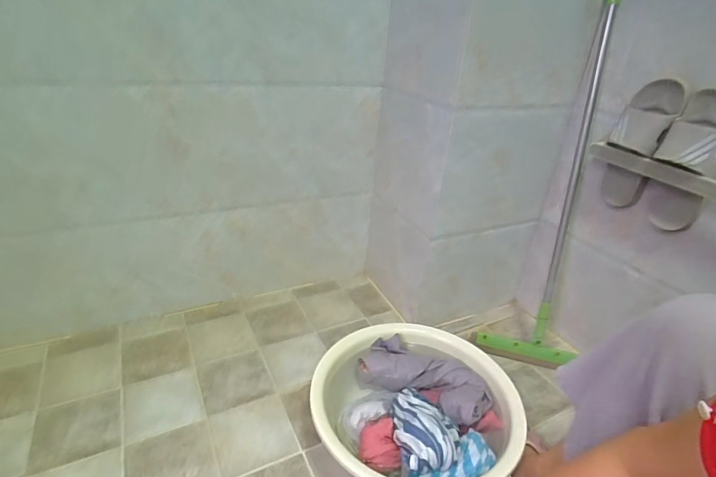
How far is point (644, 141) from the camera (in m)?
0.81
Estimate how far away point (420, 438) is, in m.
0.69
